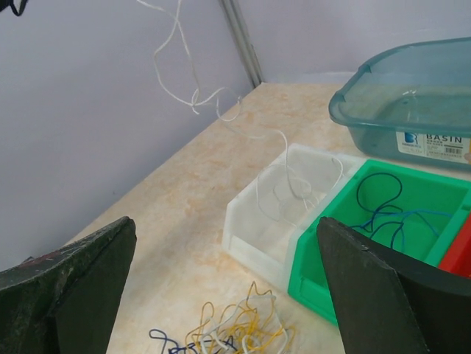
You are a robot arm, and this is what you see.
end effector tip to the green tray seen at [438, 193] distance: 274mm.
